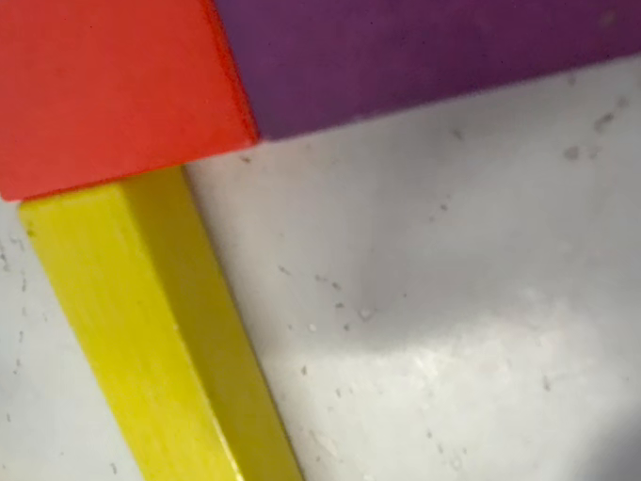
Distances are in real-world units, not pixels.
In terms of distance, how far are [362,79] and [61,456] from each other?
149mm

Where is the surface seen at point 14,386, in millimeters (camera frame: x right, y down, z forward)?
(-80, 36, 176)

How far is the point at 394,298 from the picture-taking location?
4.00 inches

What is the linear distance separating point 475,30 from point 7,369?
0.156 m

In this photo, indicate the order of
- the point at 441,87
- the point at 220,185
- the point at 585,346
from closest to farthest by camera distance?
the point at 441,87 → the point at 585,346 → the point at 220,185

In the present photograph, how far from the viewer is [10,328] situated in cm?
16.5

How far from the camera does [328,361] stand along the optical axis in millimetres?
115

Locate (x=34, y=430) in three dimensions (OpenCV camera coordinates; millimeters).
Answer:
(-77, 48, 181)

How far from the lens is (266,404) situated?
12.4 cm

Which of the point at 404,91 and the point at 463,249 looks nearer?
the point at 404,91

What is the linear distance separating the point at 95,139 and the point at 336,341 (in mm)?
50

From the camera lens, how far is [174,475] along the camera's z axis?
127mm

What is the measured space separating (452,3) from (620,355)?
52 millimetres

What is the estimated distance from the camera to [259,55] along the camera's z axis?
78mm

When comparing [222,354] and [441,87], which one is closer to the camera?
[441,87]

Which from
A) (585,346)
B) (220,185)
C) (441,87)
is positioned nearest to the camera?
(441,87)

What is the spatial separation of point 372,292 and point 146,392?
0.047m

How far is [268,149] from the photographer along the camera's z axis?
10.2 centimetres

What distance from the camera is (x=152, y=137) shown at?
0.305 ft

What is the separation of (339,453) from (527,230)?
0.060 m

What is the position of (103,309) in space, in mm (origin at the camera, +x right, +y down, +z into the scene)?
(-38, 11, 116)

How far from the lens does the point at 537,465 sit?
101 mm
